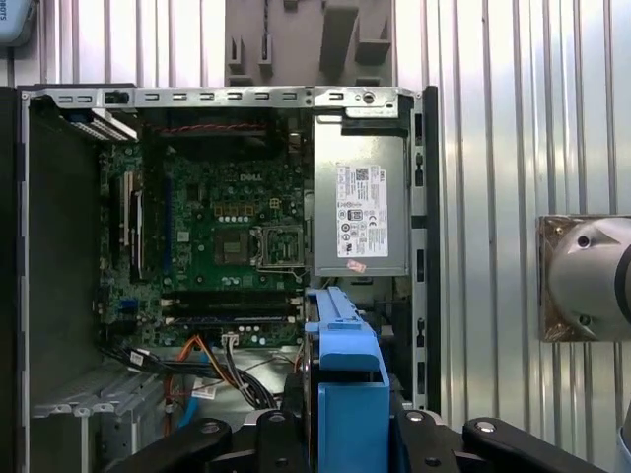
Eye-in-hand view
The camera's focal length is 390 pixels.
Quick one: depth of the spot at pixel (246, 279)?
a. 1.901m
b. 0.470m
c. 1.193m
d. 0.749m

b

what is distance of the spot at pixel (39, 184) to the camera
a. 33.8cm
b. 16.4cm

a

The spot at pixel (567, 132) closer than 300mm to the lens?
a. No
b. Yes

a

